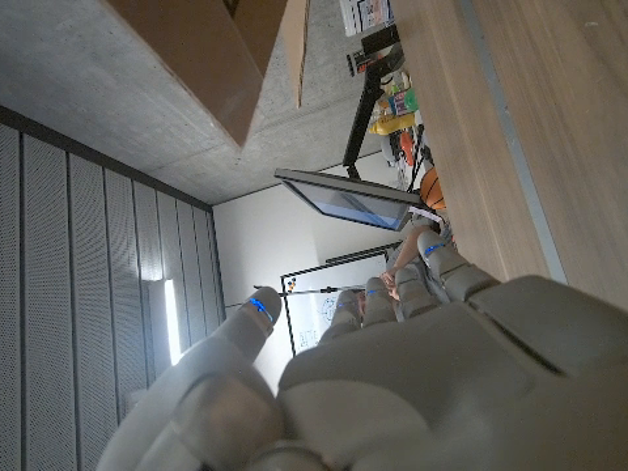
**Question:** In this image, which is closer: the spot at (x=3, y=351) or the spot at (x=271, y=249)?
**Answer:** spot at (x=3, y=351)

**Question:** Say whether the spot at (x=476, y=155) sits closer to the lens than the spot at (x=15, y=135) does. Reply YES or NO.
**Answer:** YES.

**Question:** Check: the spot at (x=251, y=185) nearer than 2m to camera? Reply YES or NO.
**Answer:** NO.

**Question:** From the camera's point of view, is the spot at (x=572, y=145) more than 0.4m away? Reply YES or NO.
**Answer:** NO.

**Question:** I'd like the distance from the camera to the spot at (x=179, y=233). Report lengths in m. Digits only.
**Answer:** 2.18

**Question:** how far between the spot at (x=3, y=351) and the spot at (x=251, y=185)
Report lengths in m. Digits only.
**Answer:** 1.76

